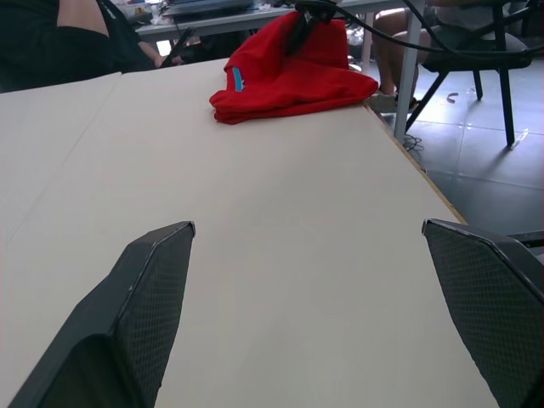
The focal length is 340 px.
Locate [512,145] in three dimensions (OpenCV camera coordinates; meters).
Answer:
(1.036, -0.248, 1.417)

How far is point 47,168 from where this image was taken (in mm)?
396

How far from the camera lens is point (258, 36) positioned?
1.658 feet

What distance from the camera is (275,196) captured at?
0.983 ft

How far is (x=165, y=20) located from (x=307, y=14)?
75.3 centimetres

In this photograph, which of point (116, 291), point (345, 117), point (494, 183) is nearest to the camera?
point (116, 291)

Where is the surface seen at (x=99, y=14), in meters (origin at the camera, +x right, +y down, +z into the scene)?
(-0.450, -0.493, 0.860)

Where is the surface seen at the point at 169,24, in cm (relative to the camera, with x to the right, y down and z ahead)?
(-31.2, -54.5, 100.5)

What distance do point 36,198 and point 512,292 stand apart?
407mm

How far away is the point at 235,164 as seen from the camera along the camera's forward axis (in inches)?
13.90

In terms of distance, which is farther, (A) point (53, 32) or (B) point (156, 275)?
(A) point (53, 32)

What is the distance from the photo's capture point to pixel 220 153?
1.234ft

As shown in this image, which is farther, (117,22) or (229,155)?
(117,22)

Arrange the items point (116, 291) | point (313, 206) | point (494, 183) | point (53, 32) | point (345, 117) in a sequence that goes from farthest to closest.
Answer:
point (494, 183) → point (53, 32) → point (345, 117) → point (313, 206) → point (116, 291)

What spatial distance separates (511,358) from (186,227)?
0.269 feet

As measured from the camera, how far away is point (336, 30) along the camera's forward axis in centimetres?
47.0

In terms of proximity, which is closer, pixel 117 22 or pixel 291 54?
pixel 291 54

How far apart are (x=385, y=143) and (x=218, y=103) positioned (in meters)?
0.225

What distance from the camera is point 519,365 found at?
6.3 centimetres

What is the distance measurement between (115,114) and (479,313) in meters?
0.556

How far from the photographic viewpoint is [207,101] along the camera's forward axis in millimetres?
512

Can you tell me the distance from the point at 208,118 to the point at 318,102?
0.495 ft

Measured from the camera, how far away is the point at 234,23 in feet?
3.367
